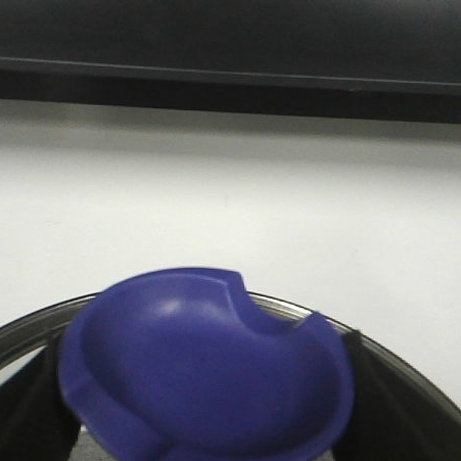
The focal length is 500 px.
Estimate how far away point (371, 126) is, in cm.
35.2
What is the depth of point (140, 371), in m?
0.108
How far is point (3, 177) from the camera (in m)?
0.361
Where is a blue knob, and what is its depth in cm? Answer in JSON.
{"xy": [204, 390], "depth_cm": 10.6}
